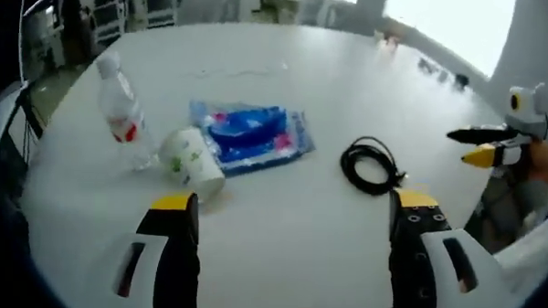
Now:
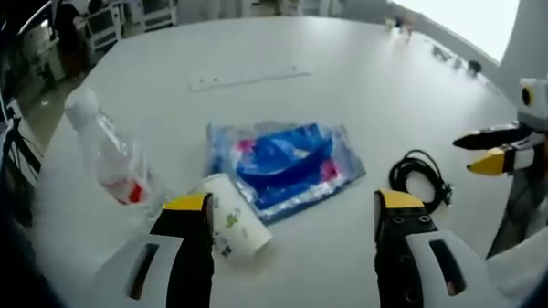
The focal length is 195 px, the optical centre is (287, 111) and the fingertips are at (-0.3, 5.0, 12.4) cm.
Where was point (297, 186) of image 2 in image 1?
[253, 150]
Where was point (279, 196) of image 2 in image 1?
[238, 154]
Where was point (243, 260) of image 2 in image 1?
[198, 189]
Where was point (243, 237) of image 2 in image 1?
[199, 169]
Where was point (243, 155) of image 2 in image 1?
[215, 122]
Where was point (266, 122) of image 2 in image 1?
[237, 103]
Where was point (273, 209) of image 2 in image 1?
[233, 164]
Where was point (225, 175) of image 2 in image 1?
[197, 129]
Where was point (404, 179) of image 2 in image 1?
[354, 161]
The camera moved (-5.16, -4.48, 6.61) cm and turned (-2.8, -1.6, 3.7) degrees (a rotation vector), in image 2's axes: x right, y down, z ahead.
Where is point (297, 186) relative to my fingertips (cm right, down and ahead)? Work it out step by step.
In image 1: (253, 150)
Lens distortion: too large to triangulate
Depth ≈ 22.6 cm
Right of the camera ≈ 1.2 cm
Down from the camera ≈ 9.2 cm
Offset = (right, down, depth) - fingertips = (1.2, 9.2, 22.6) - (-0.3, 5.0, 12.4) = (1.5, 4.2, 10.2) cm
Between the fingers? no
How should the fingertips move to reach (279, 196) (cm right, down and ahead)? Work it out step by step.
In image 1: (238, 154)
Lens distortion: too large to triangulate
Depth ≈ 21.4 cm
Right of the camera ≈ -1.0 cm
Down from the camera ≈ 9.9 cm
Offset = (right, down, depth) - fingertips = (-1.0, 9.9, 21.4) - (-0.3, 5.0, 12.4) = (-0.7, 4.9, 9.0) cm
Between the fingers? no
